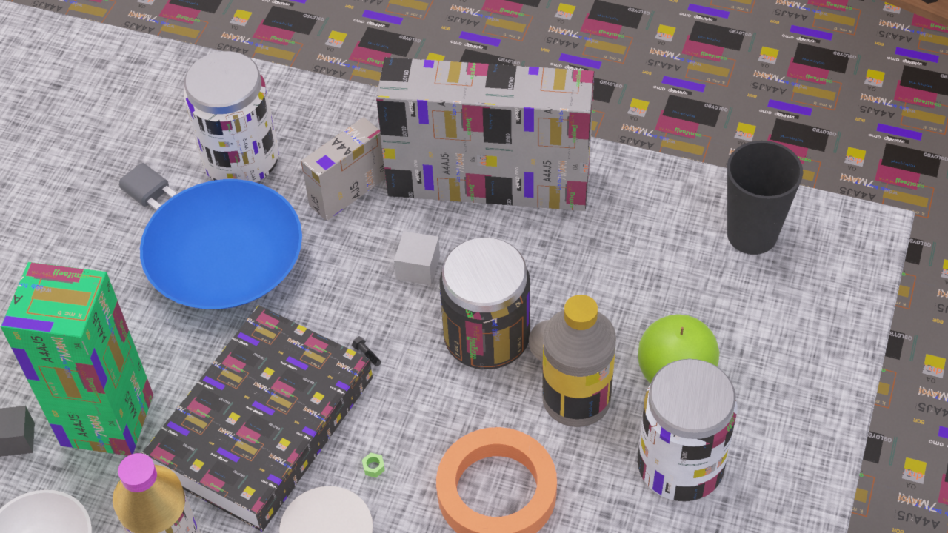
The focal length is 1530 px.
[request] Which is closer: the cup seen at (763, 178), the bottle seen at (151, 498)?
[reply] Between the cup seen at (763, 178) and the bottle seen at (151, 498), the lens is nearest to the bottle.
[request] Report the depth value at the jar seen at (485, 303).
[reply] In camera coordinates, the jar seen at (485, 303) has a depth of 1.42 m.
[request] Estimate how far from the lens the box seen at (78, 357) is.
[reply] The distance from the camera to the box seen at (78, 357) is 1.33 m.
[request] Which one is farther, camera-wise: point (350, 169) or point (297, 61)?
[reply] Of the two, point (350, 169) and point (297, 61), the farther is point (297, 61).
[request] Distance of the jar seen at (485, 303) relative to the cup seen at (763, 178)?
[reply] Going straight from the cup seen at (763, 178) to the jar seen at (485, 303) covers 0.35 m.
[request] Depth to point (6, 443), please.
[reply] The camera sees point (6, 443) at a depth of 1.45 m.
